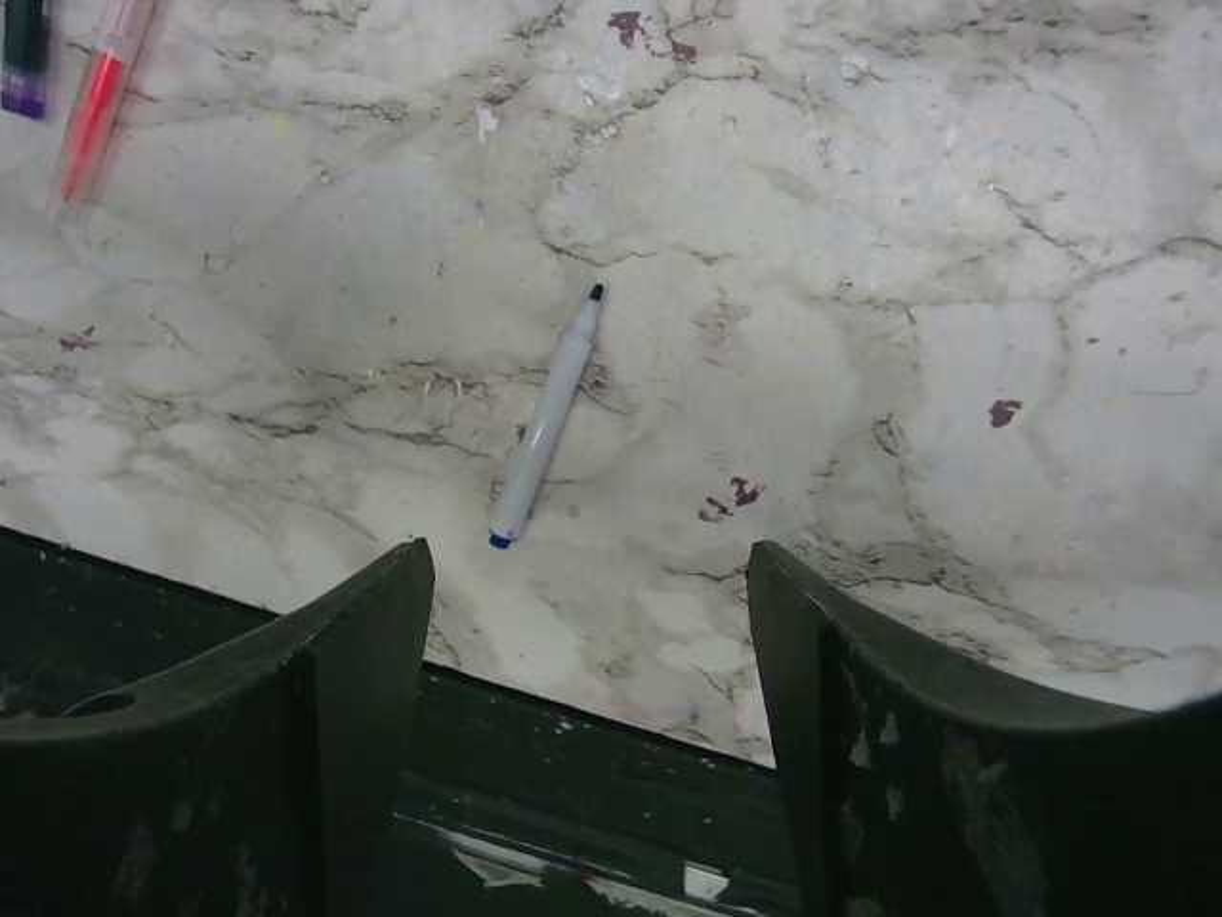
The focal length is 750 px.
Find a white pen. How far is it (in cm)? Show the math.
Position in the image: (537, 447)
Endpoints: (499, 546), (599, 284)
Span in the image = sqrt((599 - 499)^2 + (546 - 284)^2) = 280 px
Physical span ≈ 8.7 cm
Depth = focal length * physical span / span in the image = 750 * 8.7 / 280 = 23.3 cm
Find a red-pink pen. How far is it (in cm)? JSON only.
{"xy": [73, 190], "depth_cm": 22.8}
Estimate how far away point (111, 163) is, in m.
0.225
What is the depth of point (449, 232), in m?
0.220
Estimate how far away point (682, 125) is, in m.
0.206
